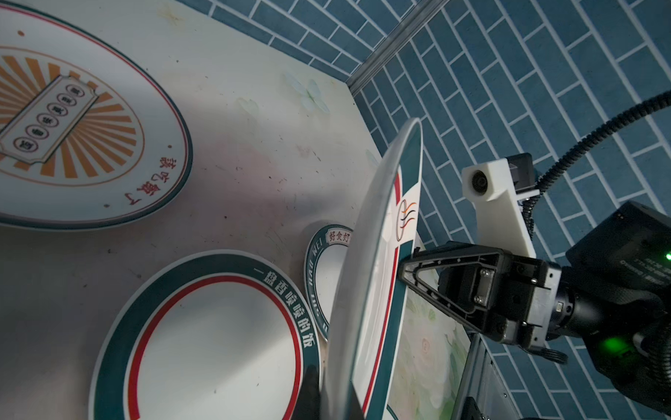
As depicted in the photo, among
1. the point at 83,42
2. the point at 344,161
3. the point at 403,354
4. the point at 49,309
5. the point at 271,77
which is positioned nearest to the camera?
the point at 49,309

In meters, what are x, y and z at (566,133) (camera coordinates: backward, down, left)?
(-0.536, -0.140, -0.463)

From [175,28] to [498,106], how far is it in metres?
0.632

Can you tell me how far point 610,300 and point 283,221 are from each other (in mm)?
317

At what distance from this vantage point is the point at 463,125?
2.099 ft

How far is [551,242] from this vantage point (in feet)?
1.830

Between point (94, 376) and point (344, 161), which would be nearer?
point (94, 376)

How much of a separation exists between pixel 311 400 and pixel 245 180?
0.907 ft

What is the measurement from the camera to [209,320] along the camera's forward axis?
20.9 centimetres

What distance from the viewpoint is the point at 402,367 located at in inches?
14.64

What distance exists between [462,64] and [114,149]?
70.0 centimetres

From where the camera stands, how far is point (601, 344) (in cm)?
21.6

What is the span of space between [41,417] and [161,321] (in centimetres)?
7.3

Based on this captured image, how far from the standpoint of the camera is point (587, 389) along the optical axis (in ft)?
1.760

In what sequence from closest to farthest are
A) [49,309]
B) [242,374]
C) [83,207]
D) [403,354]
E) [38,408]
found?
[38,408] → [49,309] → [83,207] → [242,374] → [403,354]

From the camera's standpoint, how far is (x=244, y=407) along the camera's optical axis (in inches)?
7.77

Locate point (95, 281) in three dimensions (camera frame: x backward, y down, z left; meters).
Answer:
(-0.169, 0.049, 0.176)

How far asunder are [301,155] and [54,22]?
0.923ft

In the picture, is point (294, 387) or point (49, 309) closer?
point (49, 309)

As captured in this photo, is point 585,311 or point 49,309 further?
point 585,311

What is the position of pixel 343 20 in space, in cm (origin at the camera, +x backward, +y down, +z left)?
(-56.4, -37.4, -1.5)

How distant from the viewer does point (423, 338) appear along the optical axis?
1.483 feet

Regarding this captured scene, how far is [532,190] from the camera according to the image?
210mm
